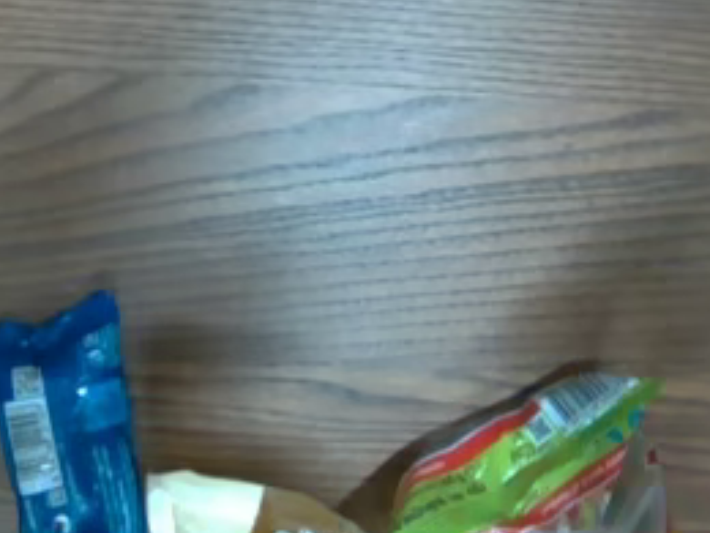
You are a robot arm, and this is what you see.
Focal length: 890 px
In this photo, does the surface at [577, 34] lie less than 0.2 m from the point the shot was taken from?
no
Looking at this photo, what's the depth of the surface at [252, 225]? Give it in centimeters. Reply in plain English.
The surface at [252, 225] is at a depth of 37.5 cm.
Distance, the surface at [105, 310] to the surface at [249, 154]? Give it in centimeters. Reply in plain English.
A string stretched from the surface at [105, 310] to the surface at [249, 154] would measure 8.8 cm.
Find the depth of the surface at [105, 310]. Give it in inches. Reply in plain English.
Looking through the camera, the surface at [105, 310] is about 14.0 in away.
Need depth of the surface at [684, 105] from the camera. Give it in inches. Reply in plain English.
From the viewpoint of this photo, the surface at [684, 105] is 15.8 in away.
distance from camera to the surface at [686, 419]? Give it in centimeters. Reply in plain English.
The surface at [686, 419] lies at roughly 41.7 cm from the camera.
